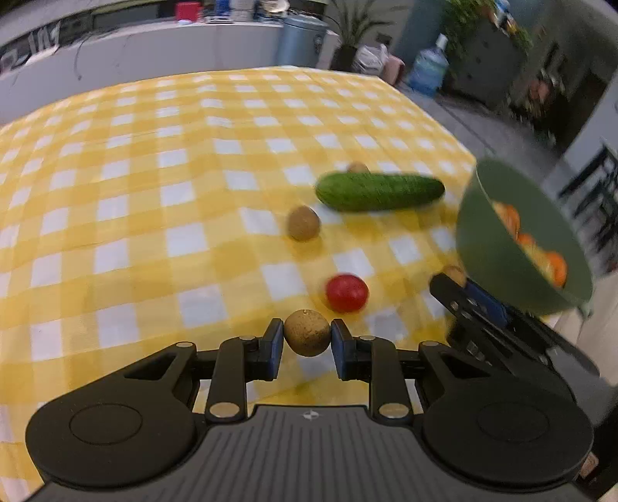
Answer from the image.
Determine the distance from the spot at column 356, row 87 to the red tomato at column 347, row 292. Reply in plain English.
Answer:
Straight line: 0.476 m.
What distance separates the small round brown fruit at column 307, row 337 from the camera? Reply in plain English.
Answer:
I'd estimate 0.130 m.
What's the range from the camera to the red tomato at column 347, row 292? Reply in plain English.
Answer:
It's roughly 0.194 m from the lens.
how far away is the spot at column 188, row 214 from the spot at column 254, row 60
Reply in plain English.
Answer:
About 1.584 m.
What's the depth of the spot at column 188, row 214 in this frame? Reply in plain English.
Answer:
0.220 m from the camera.
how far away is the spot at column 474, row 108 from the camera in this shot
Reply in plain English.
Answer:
Approximately 2.369 m.
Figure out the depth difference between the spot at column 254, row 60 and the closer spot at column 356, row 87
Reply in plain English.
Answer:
That's about 0.849 m.
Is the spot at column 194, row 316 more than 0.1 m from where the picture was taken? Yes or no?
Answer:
yes
